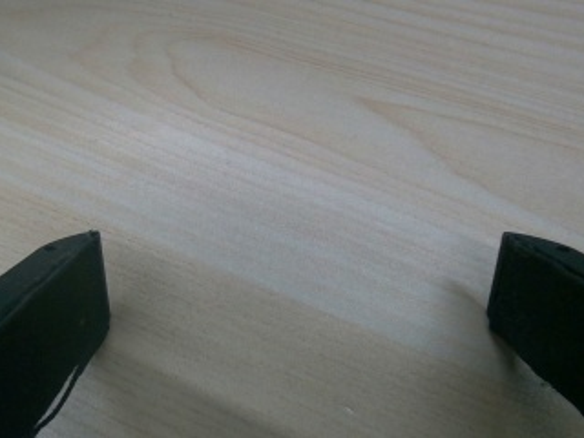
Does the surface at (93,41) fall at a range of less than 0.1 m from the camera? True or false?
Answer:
false
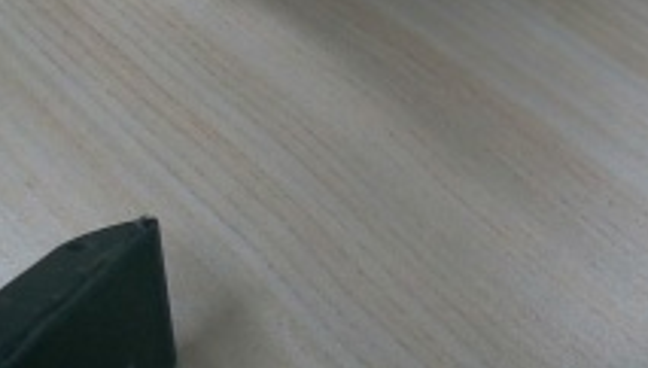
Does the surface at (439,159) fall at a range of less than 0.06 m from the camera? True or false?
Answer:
false
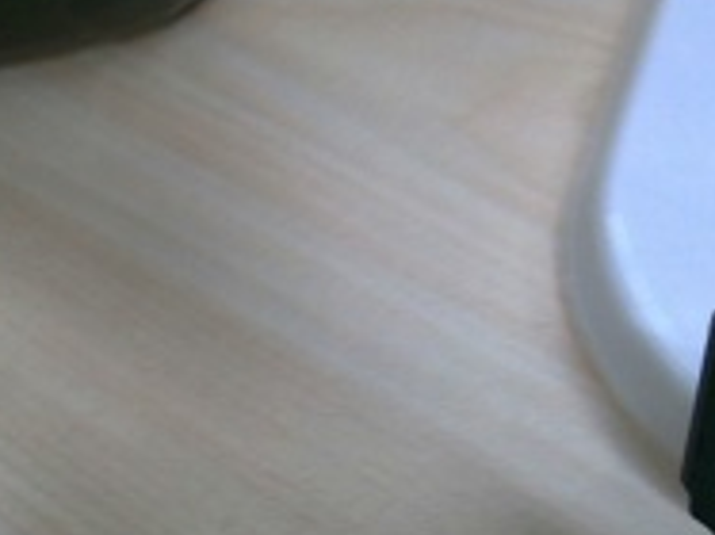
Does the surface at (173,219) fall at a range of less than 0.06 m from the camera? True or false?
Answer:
false
